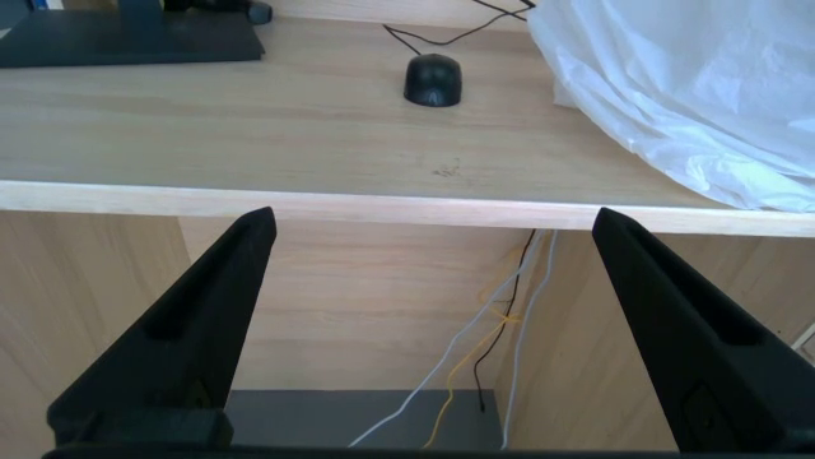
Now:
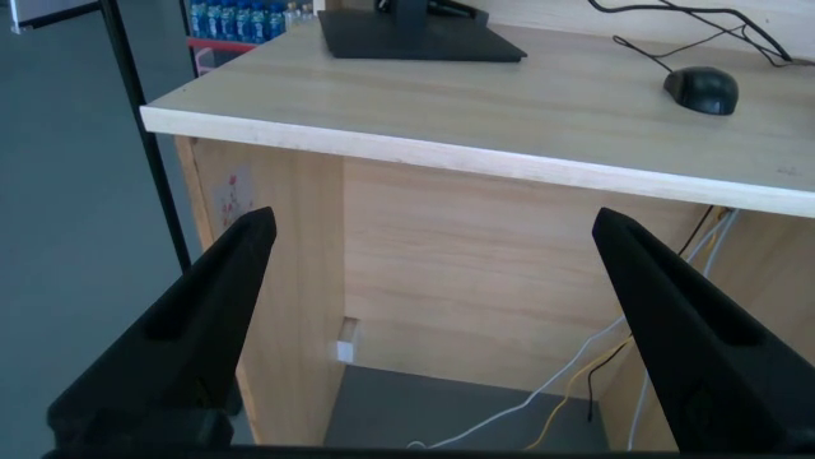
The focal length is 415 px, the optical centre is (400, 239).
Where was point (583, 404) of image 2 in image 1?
[475, 395]
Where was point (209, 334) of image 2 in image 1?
on the gripper
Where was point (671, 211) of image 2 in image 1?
hidden
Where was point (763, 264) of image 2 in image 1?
[592, 248]
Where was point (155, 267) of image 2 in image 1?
hidden
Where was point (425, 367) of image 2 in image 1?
[314, 377]
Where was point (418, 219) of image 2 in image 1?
hidden
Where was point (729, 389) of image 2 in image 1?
on the gripper
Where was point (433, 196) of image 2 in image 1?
hidden
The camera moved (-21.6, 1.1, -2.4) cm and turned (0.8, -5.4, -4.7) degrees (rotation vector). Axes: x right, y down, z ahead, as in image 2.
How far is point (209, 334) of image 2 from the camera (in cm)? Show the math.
Same point in image 1: it moves with the camera, so can't triangulate
Estimated depth ≈ 8.5 cm
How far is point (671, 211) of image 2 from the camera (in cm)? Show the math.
Same point in image 1: hidden, so can't triangulate
Estimated depth ≈ 74.3 cm
